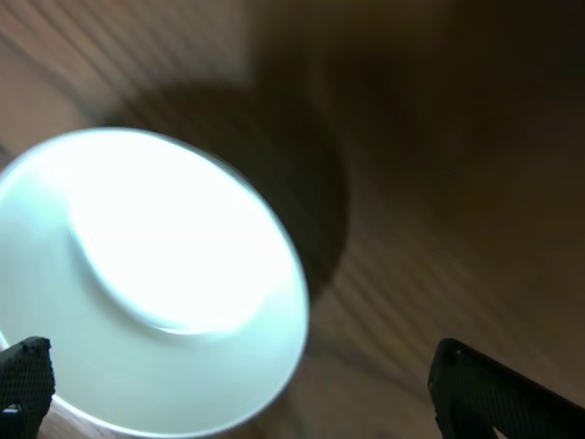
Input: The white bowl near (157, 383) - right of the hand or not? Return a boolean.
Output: False
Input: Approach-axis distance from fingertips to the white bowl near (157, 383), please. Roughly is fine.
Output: 5 cm.
